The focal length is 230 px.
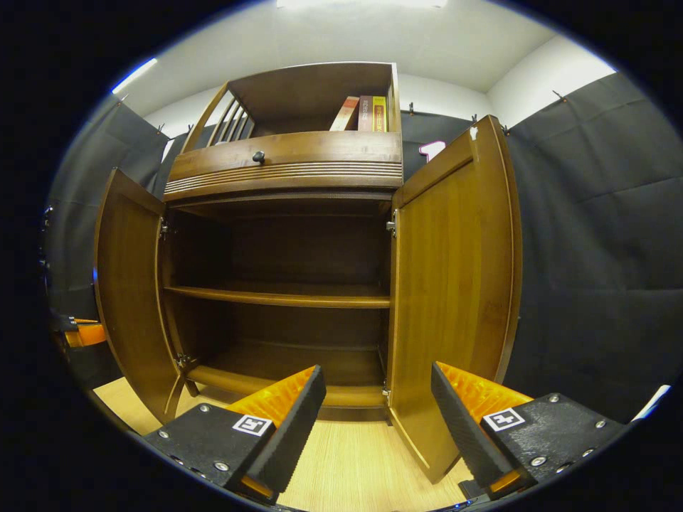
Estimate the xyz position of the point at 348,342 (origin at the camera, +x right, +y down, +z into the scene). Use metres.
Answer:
(0.018, 0.364, 0.794)

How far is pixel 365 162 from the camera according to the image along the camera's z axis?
422 millimetres

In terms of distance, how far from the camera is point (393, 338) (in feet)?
1.331

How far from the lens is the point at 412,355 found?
12.21 inches

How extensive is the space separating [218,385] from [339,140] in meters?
0.730

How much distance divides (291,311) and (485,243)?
78.0cm

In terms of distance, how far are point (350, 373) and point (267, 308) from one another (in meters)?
0.432

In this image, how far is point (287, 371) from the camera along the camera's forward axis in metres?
0.582

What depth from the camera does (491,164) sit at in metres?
0.135

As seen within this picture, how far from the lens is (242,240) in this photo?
32.95 inches

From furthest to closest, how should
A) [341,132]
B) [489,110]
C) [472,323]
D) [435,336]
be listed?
[489,110], [341,132], [435,336], [472,323]

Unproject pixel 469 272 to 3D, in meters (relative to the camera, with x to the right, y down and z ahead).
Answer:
(0.112, 0.016, 0.176)

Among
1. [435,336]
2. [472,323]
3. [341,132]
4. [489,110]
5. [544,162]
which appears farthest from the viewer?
[489,110]

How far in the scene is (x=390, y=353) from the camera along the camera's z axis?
42.9 centimetres

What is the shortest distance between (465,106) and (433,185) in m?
2.325

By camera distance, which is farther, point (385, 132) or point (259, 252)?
point (259, 252)

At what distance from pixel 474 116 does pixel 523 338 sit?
148.1 centimetres

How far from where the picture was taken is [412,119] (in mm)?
1033

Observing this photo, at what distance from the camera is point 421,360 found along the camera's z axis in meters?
0.272

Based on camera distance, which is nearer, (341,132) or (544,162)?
(341,132)

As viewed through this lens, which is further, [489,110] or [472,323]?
[489,110]

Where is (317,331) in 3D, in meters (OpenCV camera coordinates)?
(-0.095, 0.320, 0.809)

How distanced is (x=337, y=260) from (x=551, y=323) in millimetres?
929
